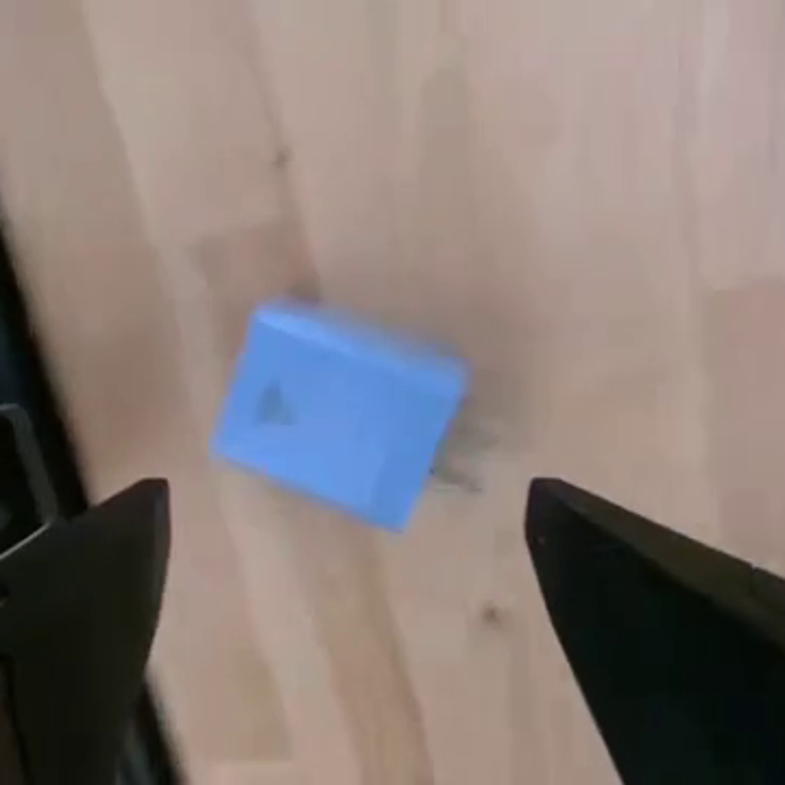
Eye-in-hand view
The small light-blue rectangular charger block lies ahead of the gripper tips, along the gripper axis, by 0.064m.
